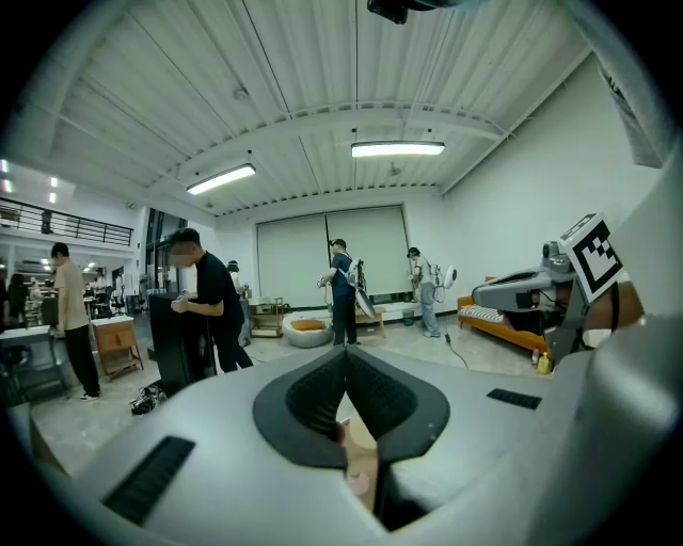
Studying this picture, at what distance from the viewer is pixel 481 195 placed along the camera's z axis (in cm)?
221.9

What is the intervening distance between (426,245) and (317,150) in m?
2.853

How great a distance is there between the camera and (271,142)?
1637 mm

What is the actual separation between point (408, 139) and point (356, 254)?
2.405m

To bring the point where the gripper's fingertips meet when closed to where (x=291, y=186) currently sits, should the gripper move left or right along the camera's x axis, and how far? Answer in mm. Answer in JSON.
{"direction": "left", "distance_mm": 996}

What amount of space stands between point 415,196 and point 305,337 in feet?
12.197

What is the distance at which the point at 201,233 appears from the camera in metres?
3.586

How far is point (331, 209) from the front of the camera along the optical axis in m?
3.494

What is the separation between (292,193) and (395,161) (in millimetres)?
2172

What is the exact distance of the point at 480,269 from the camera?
8.533 ft

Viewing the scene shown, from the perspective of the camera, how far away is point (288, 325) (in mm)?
2652

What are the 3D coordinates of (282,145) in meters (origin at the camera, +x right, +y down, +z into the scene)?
(-0.811, -1.704, 1.799)

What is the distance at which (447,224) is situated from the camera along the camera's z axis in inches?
127.79

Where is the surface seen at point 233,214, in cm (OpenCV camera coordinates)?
(-279.9, -141.1, 356.5)

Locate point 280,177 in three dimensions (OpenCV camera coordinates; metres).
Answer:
(-1.109, -1.668, 2.565)

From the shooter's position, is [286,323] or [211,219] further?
[211,219]

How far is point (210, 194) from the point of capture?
2.531 metres

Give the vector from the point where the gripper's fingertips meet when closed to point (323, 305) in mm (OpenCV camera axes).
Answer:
(-408, 784, 3491)

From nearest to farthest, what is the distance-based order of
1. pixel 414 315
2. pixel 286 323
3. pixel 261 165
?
pixel 261 165 < pixel 286 323 < pixel 414 315

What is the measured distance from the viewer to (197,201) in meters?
2.586

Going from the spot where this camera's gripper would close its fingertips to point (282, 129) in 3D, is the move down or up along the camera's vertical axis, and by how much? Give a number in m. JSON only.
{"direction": "up", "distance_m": 1.659}

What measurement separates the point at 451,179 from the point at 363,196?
194.1cm

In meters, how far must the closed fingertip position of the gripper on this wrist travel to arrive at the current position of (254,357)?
2.730

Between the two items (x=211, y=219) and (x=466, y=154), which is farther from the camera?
(x=211, y=219)

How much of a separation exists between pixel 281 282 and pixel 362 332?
2.182 meters

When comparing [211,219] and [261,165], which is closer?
[261,165]

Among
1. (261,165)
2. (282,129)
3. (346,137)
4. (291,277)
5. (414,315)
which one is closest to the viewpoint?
(282,129)
